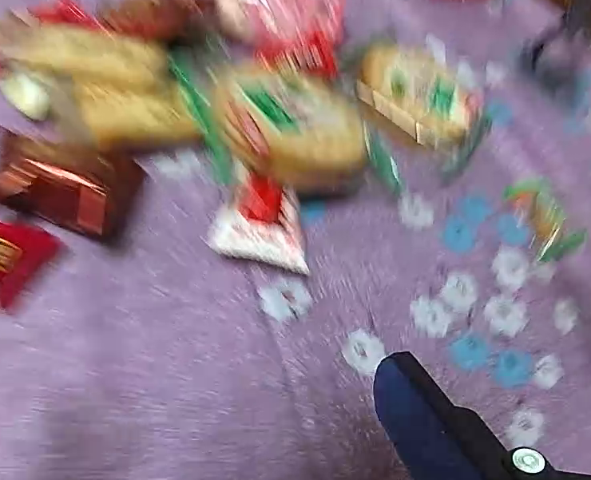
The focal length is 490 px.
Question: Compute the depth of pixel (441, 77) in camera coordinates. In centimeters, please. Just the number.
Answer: 28.8

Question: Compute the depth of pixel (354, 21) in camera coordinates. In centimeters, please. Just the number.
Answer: 32.0

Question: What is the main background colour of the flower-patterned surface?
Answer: The main background colour of the surface is purple.

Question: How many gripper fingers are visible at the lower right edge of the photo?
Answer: There is one gripper finger visible.

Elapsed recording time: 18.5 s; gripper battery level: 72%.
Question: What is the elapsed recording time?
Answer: The elapsed recording time is 18.5 s.

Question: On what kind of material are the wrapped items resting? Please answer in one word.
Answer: Cloth

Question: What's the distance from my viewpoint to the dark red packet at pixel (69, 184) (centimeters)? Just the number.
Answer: 16.1

